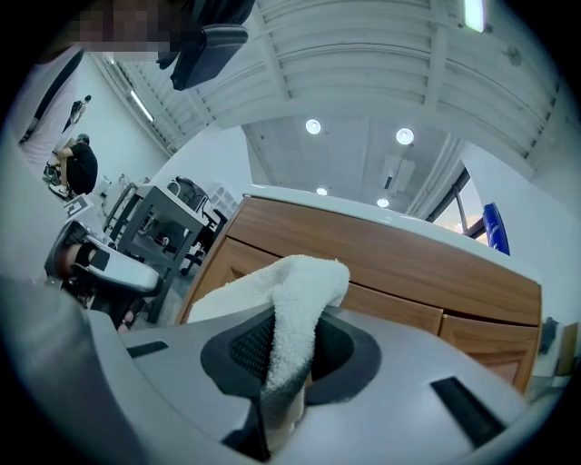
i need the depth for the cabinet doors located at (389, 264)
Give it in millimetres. Approximately 116 millimetres.
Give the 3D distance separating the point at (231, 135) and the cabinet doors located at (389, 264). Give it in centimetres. Somewhere around 440.5 centimetres.
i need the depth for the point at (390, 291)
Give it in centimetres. It's 10.6 centimetres away.
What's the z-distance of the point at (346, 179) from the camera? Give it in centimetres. Roughly 626.0 centimetres.
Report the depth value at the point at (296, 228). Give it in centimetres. Its depth is about 15.9 centimetres.
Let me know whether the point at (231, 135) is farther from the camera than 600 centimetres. No
